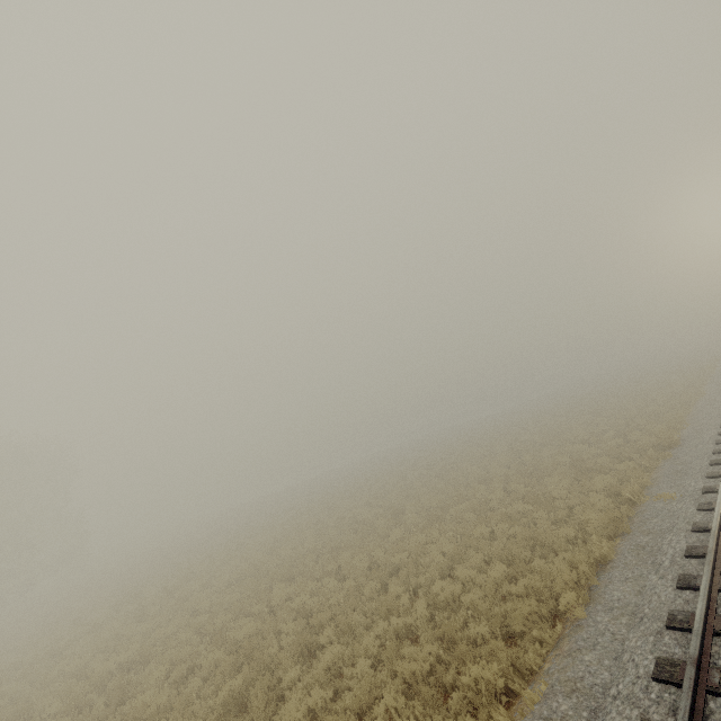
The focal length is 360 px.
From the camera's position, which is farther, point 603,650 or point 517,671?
point 517,671

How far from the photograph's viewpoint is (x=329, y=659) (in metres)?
8.07

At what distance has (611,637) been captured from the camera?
5.86 metres

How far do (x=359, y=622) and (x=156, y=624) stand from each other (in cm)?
1062

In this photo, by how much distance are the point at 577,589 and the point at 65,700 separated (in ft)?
49.9

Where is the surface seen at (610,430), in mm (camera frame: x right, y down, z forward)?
(13141, 3708, 18984)

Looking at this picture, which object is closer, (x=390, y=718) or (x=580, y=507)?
(x=390, y=718)

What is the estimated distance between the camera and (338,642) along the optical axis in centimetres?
905

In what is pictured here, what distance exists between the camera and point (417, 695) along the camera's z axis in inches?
250

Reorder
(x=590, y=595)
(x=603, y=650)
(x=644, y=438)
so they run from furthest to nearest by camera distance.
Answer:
(x=644, y=438) → (x=590, y=595) → (x=603, y=650)

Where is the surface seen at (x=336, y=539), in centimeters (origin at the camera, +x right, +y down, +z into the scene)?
(-126, 929, 1875)

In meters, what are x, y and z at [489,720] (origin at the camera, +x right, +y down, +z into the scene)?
(1.96, 5.47, 5.48)

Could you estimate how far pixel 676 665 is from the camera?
15.6ft

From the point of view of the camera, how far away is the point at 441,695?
21.8ft

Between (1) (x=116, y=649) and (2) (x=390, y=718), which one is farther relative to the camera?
(1) (x=116, y=649)

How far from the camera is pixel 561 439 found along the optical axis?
857 inches

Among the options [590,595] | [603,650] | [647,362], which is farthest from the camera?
[647,362]

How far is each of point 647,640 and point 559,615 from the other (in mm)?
2431

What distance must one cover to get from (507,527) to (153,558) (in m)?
34.0

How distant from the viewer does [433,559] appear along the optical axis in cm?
1180

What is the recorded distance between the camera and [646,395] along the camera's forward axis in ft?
89.6

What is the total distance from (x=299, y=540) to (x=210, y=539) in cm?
1679
